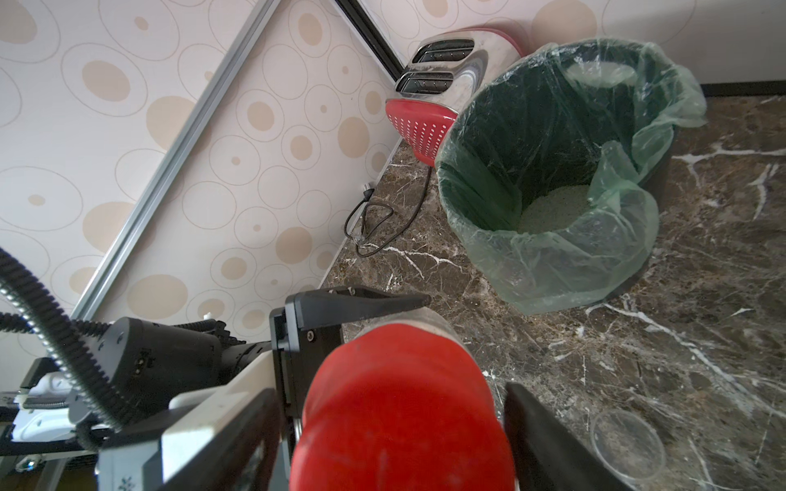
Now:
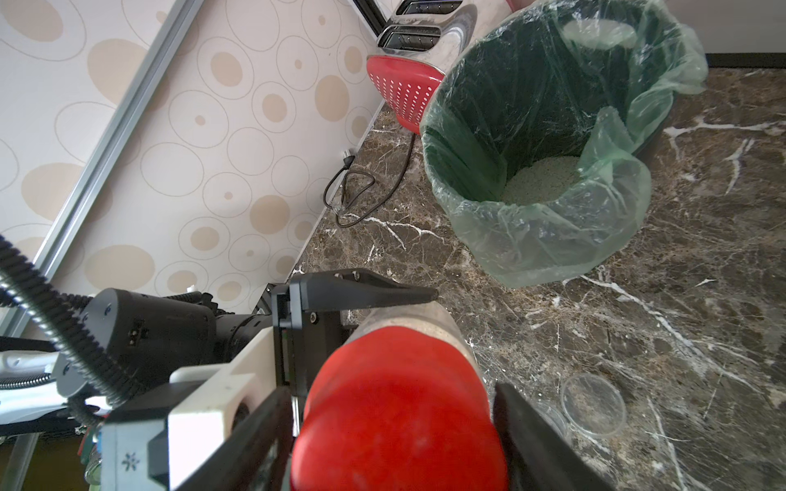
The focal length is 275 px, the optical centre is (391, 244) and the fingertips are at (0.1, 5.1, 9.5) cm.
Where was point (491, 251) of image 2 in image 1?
[506, 278]
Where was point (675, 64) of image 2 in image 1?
[674, 100]
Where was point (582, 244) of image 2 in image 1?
[595, 271]
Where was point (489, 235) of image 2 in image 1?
[504, 262]
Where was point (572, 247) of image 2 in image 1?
[585, 273]
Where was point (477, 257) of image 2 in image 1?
[494, 284]
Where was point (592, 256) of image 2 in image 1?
[606, 282]
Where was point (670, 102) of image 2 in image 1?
[671, 135]
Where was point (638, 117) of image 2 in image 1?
[641, 149]
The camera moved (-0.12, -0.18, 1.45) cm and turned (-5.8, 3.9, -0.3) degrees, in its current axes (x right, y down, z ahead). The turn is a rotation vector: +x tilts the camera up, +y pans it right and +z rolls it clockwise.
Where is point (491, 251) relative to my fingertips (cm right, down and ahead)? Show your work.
Match in image 1: (506, 278)
Lens distortion: small
With the camera's turn undone = (506, 278) rotated by (5.8, -3.9, 0.3) degrees = (484, 250)
Shift in x = 484 - 491 = -7 px, too small to triangulate
Depth: about 22.9 cm
Right of the camera = (x - centre x) * depth / focal length = (491 - 391) * 22.9 / 275 = 8.3 cm
Down from the camera = (y - centre y) * depth / focal length = (251 - 244) * 22.9 / 275 = 0.6 cm
Offset = (right, down, depth) - fingertips = (8.3, 0.6, 22.9) - (0.1, 5.1, 9.5) = (8.2, -4.5, 13.4) cm
Would closing now pinch that exact spot? no
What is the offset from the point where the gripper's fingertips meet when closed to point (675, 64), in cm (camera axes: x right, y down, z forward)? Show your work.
Match in image 1: (674, 100)
Lens distortion: small
With the camera's turn undone = (674, 100) rotated by (5.8, -3.9, 0.3) degrees = (653, 75)
Shift in x = 653 - 675 = -22 px
Pixels from centre = 653 - 391 = 262 px
Depth = (focal length * move right - pixels from centre * move ahead) / shift = (275 * (-0.12) - 262 * 1.45) / (-22) = (-33 - 379.9) / (-22) = -412.9 / (-22) = 18.8 cm
Right of the camera: about 19.5 cm
Down from the camera: about -11.5 cm
Offset = (right, down, depth) - fingertips = (19.5, -11.5, 18.8) - (0.1, 5.1, 9.5) = (19.4, -16.6, 9.3) cm
Would closing now pinch that exact spot? no
